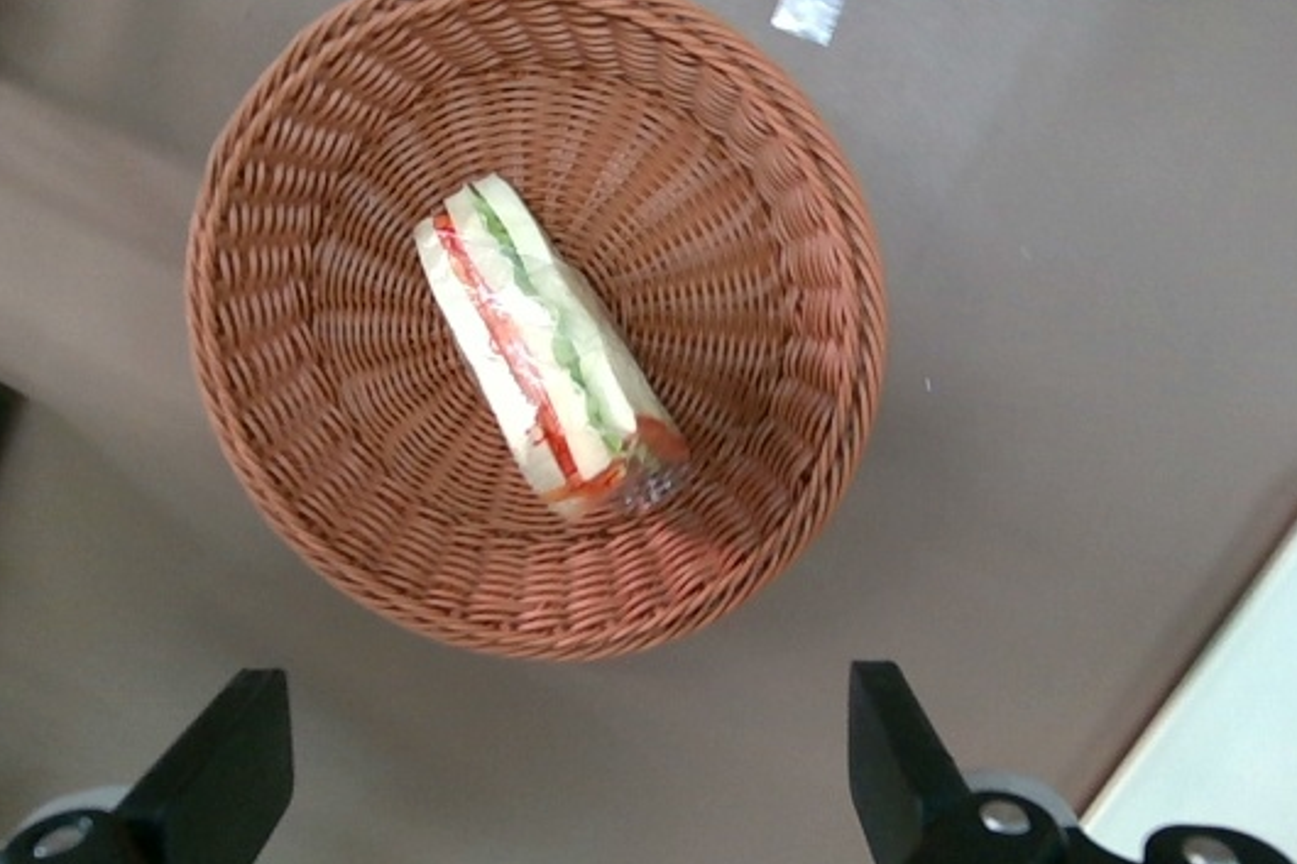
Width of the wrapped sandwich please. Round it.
About 5cm.
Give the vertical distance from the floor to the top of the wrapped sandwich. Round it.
About 13cm.
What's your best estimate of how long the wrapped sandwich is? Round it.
About 16cm.
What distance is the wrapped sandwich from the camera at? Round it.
About 33cm.
